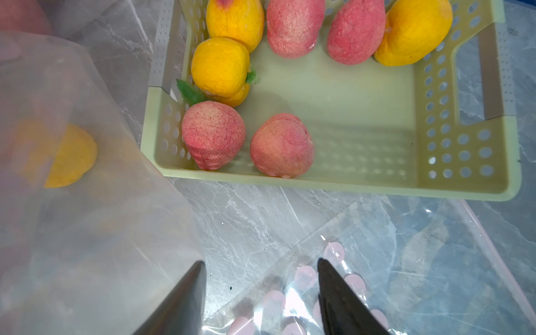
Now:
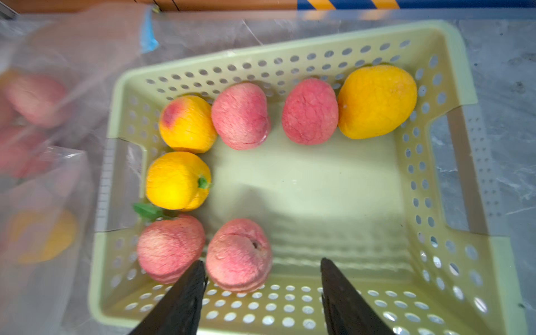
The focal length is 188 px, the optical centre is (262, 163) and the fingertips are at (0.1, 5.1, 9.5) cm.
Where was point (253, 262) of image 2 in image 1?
[307, 142]
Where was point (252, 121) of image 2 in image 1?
[315, 15]
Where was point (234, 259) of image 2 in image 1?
[293, 134]
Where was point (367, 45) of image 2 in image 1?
out of view
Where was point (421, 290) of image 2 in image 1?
[426, 187]
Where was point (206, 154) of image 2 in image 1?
[251, 54]
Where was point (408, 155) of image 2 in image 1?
[428, 82]
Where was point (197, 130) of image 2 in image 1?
[253, 19]
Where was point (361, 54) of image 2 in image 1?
out of view
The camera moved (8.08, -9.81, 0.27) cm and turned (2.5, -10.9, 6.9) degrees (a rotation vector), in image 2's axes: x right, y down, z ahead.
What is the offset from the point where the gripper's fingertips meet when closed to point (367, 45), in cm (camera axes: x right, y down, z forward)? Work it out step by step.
Match in image 1: out of view, so can't triangulate
Depth ≈ 15.6 cm
Right of the camera ≈ 8.8 cm
Down from the camera ≈ -9.1 cm
Offset = (right, down, depth) − fingertips = (8.8, -9.1, 15.6) − (0.1, 5.1, 9.5) = (8.7, -14.2, 6.1) cm
Would closing now pinch that exact spot? no
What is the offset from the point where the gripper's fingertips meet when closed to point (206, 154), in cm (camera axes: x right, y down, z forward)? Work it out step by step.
Match in image 1: (251, 54)
Lens distortion: small, but non-square pixels can throw off triangulation
Depth ≈ 23.8 cm
Right of the camera = (x − centre x) × depth ÷ focal length = (206 − 262) × 23.8 ÷ 188 = -7.1 cm
Down from the camera = (y − centre y) × depth ÷ focal length = (154 − 163) × 23.8 ÷ 188 = -1.1 cm
Offset = (right, down, depth) − fingertips = (-7.1, -1.1, 23.8) − (0.1, 5.1, 9.5) = (-7.2, -6.2, 14.3) cm
Would closing now pinch that exact spot? no
